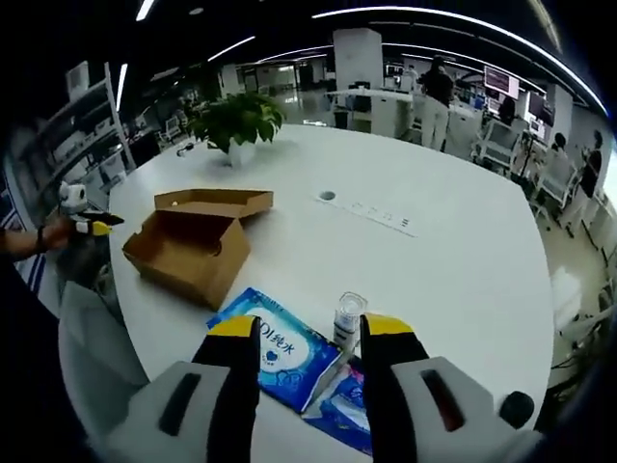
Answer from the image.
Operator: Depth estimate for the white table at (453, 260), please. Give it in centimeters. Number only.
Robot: 33.8
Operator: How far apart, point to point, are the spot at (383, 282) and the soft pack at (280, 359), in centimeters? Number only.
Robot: 21.4
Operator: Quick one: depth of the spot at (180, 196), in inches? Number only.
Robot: 20.4
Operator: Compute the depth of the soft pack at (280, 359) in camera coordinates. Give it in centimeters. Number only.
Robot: 22.5
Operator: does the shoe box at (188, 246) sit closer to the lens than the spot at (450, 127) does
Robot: yep
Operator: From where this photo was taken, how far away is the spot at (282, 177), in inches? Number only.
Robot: 25.3
